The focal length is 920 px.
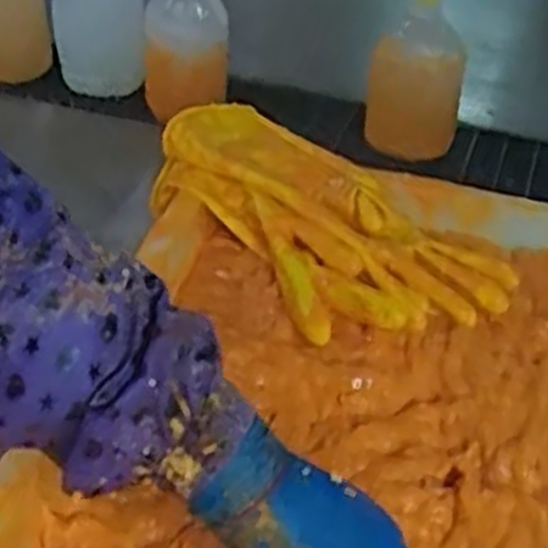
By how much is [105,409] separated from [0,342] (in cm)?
5.7

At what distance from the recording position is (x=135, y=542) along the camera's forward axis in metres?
0.533

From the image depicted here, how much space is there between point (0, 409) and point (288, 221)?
411mm

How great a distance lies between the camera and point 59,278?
1.372ft

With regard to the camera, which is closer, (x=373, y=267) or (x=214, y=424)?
(x=214, y=424)

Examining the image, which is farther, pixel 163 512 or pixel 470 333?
pixel 470 333

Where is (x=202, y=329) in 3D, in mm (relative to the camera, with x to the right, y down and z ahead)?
(-34, 27, 435)

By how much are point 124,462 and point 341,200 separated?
1.525ft

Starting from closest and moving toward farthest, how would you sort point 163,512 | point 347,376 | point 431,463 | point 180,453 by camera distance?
point 180,453
point 163,512
point 431,463
point 347,376

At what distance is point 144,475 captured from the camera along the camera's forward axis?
1.391 ft

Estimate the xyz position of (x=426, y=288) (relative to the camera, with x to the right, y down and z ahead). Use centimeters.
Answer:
(12.5, 1.2, 74.8)

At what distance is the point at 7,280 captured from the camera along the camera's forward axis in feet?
1.374

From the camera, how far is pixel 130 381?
1.310 ft

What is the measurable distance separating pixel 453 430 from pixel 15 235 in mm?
348

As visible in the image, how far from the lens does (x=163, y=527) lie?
0.542 metres

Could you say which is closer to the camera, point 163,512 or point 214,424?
point 214,424

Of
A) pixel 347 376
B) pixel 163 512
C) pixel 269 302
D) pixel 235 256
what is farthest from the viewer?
pixel 235 256

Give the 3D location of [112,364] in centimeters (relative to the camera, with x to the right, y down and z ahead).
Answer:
(-7.3, 4.2, 41.7)

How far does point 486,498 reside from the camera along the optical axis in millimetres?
579

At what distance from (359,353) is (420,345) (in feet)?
0.175

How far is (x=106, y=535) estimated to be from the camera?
530 millimetres

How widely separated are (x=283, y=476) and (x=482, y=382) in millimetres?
292

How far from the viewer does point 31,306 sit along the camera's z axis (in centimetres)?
41.5
